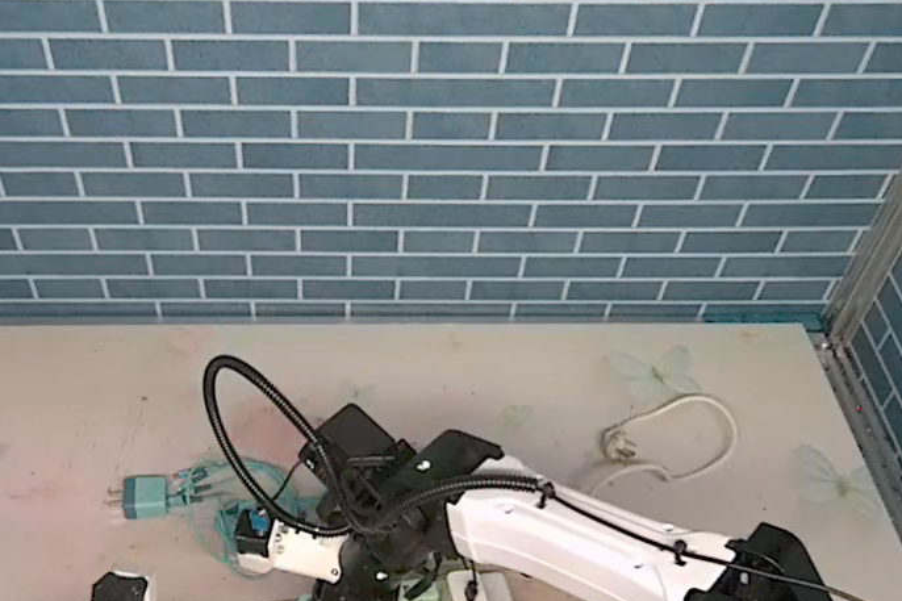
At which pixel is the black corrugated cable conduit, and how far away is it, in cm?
(221, 360), 74.6 cm
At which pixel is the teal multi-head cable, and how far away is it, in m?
(239, 480), 0.781 m
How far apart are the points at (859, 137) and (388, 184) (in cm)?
52.9
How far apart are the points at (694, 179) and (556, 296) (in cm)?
22.7
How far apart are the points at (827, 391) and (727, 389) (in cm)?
12.5
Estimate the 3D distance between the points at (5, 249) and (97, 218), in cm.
12.9
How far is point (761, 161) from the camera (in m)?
1.102
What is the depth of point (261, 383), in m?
0.728
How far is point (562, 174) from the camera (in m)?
1.103
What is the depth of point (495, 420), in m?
1.151
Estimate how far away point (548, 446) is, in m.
1.119
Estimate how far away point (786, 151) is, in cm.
108.6
